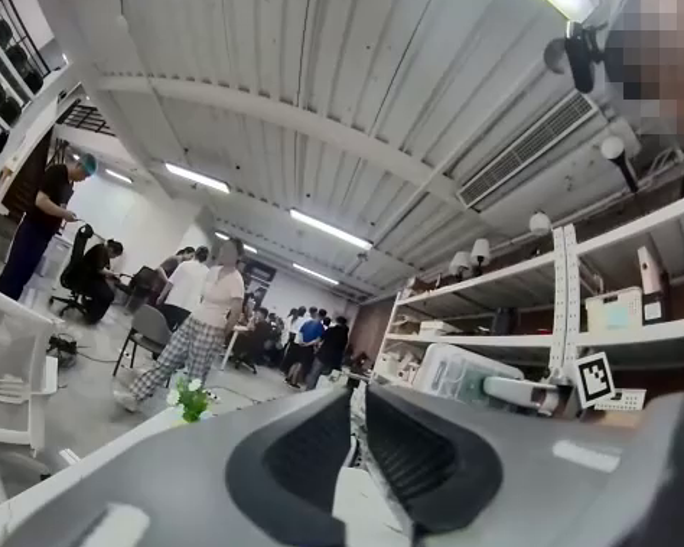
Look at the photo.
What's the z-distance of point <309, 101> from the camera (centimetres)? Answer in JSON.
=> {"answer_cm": 168.6}
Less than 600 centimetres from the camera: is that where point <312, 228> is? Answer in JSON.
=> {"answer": true}
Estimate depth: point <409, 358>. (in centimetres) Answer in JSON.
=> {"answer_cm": 213.3}
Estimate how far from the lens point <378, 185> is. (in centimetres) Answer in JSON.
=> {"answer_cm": 241.1}
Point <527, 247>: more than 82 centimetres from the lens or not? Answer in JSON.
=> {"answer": true}
